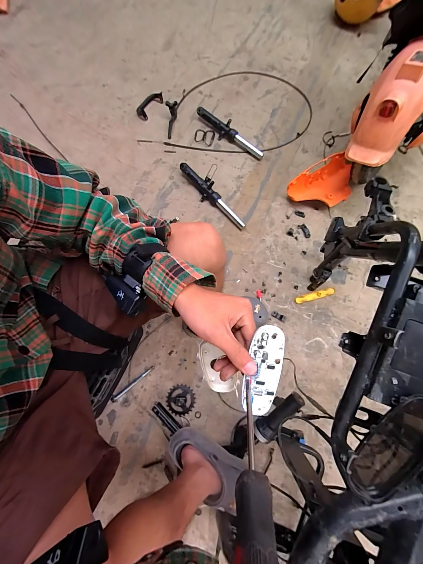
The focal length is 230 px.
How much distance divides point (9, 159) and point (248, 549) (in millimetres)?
386

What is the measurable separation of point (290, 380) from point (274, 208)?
0.626 metres

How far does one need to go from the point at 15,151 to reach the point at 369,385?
47.4 cm

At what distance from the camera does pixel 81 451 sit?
343 mm

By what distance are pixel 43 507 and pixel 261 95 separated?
1374 mm

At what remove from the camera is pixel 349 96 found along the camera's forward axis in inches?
41.54

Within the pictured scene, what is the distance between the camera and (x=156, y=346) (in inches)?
29.62

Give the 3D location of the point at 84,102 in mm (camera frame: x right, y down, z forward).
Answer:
(-526, -743, 964)

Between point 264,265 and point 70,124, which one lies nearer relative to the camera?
point 264,265

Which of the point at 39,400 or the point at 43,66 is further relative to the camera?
the point at 43,66

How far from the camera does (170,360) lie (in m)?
0.741

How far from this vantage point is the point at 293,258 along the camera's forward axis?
0.870 meters

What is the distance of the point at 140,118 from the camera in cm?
96.2

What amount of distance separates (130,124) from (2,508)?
113.7 centimetres

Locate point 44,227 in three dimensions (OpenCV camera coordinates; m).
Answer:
(-0.205, -0.067, 0.285)

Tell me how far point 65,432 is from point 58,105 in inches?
47.82

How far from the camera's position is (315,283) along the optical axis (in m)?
0.801

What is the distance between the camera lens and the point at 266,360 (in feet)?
0.885

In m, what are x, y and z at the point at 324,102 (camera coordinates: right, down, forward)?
(0.519, -0.824, 1.083)

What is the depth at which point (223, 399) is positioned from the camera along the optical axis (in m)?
0.719

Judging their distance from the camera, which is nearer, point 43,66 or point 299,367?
point 299,367

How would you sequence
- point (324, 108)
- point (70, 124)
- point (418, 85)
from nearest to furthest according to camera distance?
1. point (418, 85)
2. point (70, 124)
3. point (324, 108)

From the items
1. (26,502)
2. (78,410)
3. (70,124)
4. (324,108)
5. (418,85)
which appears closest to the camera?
(26,502)
